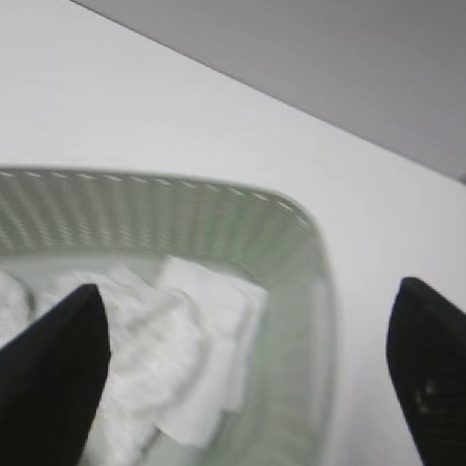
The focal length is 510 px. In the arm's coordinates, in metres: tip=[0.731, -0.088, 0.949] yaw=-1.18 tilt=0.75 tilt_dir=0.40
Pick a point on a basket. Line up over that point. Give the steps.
Basket: at (288, 243)
Where the gripper would land: (250, 360)
Offset right in the image ≈ 0.018 m
Offset up in the image ≈ 0.048 m
Image right, in the arm's axes = (cos(yaw), sin(yaw)) = (cos(-1.18), sin(-1.18)) = (0.381, -0.925)
Image up, in the arm's axes = (-sin(yaw), cos(yaw)) = (0.925, 0.381)
Move = offset right × image right + offset up × image up = 0.018 × (0.381, -0.925) + 0.048 × (0.925, 0.381) = (0.051, 0.002) m
New position = tip + move = (0.731, -0.088) + (0.051, 0.002) = (0.782, -0.086) m
Length of the move = √(0.051² + 0.002²) = 0.051 m
Lined up before the move (within 0.02 m)? 0.051 ≥ 0.02, so no
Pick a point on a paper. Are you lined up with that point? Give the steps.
Paper: at (160, 341)
Where the gripper would land: (250, 360)
Offset right in the image ≈ -0.047 m
Offset up in the image ≈ 0.010 m
Image right, in the arm's axes = (cos(yaw), sin(yaw)) = (cos(-1.18), sin(-1.18)) = (0.381, -0.925)
Image up, in the arm's axes = (-sin(yaw), cos(yaw)) = (0.925, 0.381)
Move = offset right × image right + offset up × image up = -0.047 × (0.381, -0.925) + 0.010 × (0.925, 0.381) = (-0.009, 0.047) m
New position = tip + move = (0.731, -0.088) + (-0.009, 0.047) = (0.722, -0.041) m
Length of the move = √((-0.009)² + 0.047²) = 0.048 m
Lined up (within 0.02 m)? 0.048 ≥ 0.02, so no
